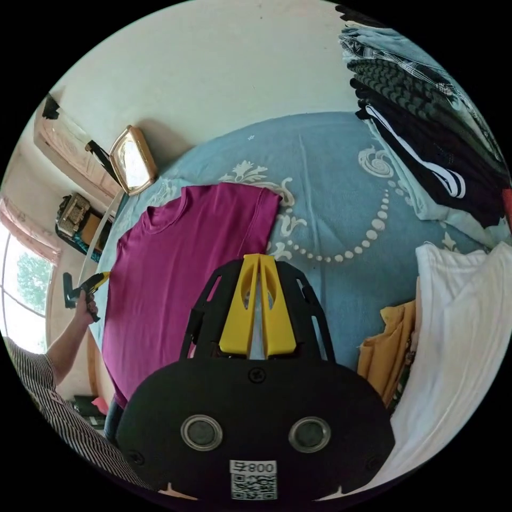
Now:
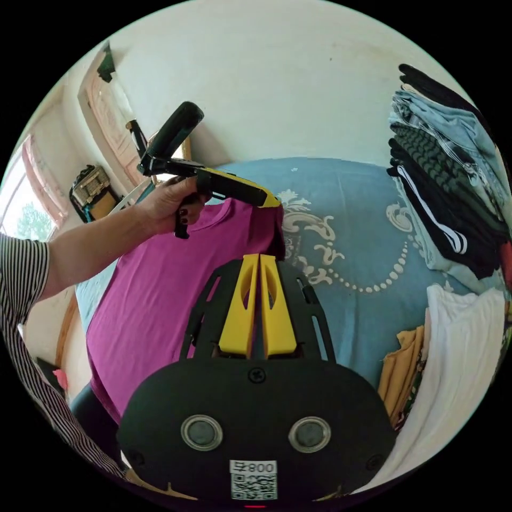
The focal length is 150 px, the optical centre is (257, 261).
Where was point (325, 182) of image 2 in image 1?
[283, 142]
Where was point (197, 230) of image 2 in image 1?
[163, 230]
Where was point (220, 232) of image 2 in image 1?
[181, 226]
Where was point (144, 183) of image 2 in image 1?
[120, 193]
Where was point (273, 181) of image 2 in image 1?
[230, 156]
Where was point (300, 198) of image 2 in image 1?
[255, 167]
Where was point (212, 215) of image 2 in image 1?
[174, 210]
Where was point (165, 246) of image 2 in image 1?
[141, 254]
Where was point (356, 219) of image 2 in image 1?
[320, 175]
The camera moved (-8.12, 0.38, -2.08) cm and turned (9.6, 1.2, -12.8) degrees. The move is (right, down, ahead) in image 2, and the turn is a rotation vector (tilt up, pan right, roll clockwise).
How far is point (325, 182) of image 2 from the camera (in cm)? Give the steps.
Same point in image 1: (283, 142)
Lens distortion: too large to triangulate
Depth by eye ≈ 39.0 cm
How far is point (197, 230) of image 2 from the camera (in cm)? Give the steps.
Same point in image 1: (163, 230)
Lens distortion: too large to triangulate
Depth by eye ≈ 39.6 cm
